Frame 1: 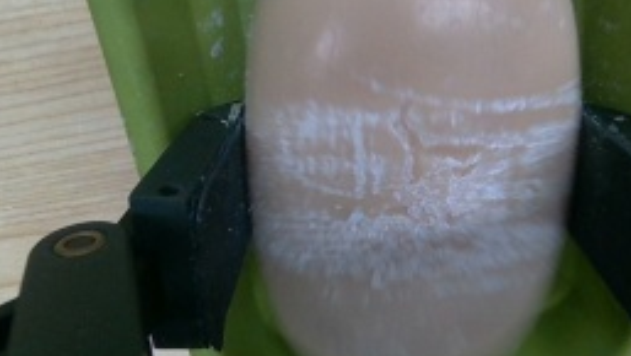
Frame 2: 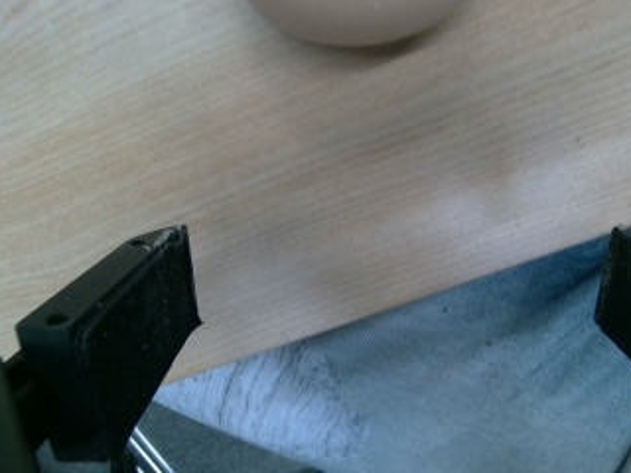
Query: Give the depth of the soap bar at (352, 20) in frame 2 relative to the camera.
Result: Approximately 9 centimetres.
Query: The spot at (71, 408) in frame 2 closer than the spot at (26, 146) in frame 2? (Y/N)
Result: Y.
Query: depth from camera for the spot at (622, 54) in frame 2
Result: Approximately 10 centimetres.
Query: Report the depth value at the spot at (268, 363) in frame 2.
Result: Approximately 19 centimetres.
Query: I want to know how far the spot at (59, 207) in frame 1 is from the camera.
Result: Approximately 14 centimetres.
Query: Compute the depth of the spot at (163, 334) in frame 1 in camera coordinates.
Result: Approximately 8 centimetres.
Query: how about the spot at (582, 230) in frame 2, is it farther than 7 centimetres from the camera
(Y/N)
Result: Y.
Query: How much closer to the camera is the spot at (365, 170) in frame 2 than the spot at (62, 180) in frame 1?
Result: 2 centimetres.
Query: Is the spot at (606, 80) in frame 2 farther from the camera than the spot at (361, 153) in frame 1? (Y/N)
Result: Y.
